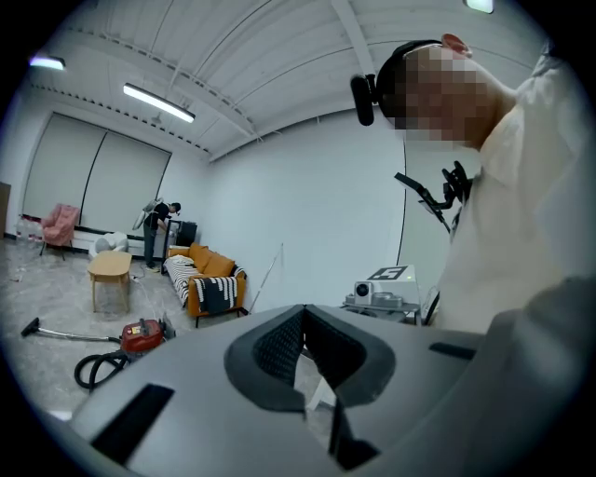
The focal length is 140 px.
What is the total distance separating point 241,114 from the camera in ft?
5.573

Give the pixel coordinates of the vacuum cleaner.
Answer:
(142,336)

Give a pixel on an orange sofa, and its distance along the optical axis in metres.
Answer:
(220, 265), 1.704 metres

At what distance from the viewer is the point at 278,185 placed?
1711 millimetres

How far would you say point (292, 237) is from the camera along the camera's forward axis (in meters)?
1.494

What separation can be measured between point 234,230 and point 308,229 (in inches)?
51.74

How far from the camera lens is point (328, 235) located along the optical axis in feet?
4.247

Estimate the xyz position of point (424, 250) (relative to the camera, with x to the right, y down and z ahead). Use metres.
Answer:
(1.046, 0.105, 0.968)

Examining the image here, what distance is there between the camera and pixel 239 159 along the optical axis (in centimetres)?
236.9

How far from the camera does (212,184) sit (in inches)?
112.84

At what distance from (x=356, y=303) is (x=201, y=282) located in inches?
60.88

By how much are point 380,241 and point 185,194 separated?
3972 millimetres

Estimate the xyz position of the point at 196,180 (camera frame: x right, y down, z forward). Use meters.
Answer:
(-2.616, -1.442, 2.913)

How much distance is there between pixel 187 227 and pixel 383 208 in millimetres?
3375

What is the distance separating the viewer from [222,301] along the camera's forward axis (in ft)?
4.504

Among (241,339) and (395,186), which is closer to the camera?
(241,339)

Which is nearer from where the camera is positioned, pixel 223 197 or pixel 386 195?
pixel 386 195

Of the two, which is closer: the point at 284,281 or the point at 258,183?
the point at 284,281

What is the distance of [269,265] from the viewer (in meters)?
1.610
